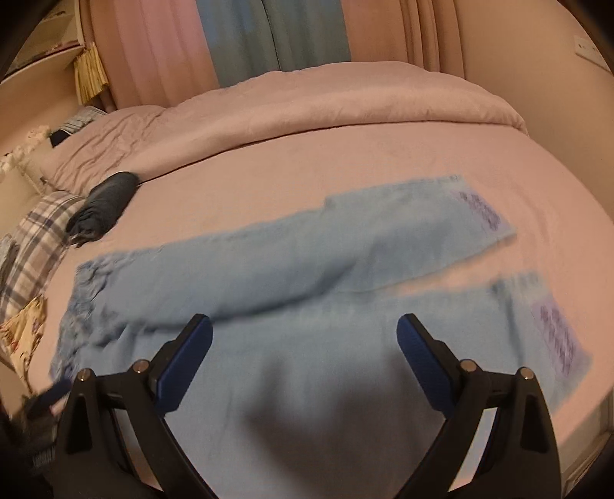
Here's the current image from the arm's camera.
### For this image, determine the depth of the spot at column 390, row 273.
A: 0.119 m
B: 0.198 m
B

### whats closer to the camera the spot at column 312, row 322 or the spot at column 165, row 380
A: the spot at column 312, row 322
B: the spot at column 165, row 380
B

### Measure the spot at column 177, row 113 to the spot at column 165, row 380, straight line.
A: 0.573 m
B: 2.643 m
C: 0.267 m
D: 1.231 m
D

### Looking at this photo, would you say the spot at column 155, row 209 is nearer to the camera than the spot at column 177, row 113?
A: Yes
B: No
A

